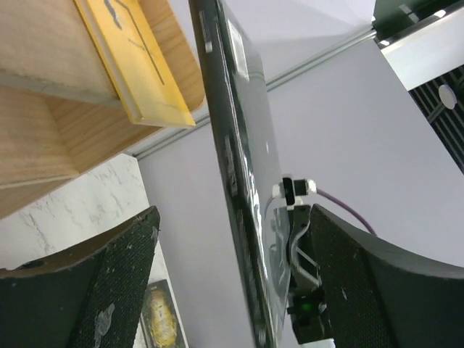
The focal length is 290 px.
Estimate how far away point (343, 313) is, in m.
0.10
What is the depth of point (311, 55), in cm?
94.0
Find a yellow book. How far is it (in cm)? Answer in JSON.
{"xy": [142, 79], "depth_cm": 31.1}
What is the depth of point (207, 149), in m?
1.03
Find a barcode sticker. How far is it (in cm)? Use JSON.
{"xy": [241, 67], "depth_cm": 18.9}
